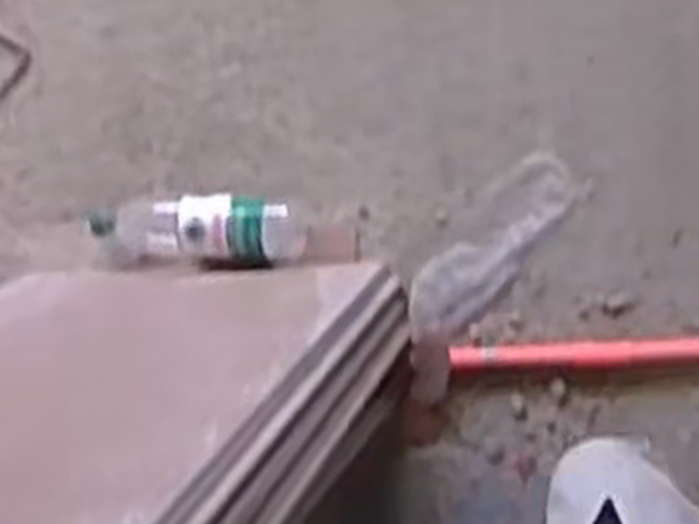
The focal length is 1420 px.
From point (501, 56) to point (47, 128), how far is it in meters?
0.487

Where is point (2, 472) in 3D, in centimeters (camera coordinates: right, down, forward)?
(-21.9, 13.6, 95.5)

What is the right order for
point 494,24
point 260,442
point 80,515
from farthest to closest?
point 494,24
point 260,442
point 80,515

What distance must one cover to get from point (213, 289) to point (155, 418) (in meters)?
0.417

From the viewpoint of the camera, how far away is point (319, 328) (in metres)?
1.238

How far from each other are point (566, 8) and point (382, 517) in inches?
21.63

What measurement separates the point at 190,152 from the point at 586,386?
479 millimetres

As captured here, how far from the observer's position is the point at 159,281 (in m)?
1.474

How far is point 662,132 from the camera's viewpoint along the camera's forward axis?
4.601 ft

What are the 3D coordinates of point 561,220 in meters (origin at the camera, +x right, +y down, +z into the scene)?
(0.213, -0.042, 1.427)

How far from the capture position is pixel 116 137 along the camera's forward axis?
155.9cm

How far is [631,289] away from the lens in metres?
1.417

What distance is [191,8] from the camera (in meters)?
1.527

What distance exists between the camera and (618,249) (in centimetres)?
142.1

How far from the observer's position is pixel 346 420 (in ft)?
3.869

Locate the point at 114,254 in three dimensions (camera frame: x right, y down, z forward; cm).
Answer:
(-23.9, -0.7, 153.6)

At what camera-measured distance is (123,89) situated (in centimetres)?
155.6

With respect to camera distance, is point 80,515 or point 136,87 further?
point 136,87

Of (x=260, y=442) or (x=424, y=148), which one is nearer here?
(x=260, y=442)

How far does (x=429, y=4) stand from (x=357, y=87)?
112 mm

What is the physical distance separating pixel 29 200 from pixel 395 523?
20.21 inches

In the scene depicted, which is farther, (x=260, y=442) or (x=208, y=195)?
(x=208, y=195)

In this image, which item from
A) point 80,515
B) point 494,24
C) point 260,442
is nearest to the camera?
point 80,515
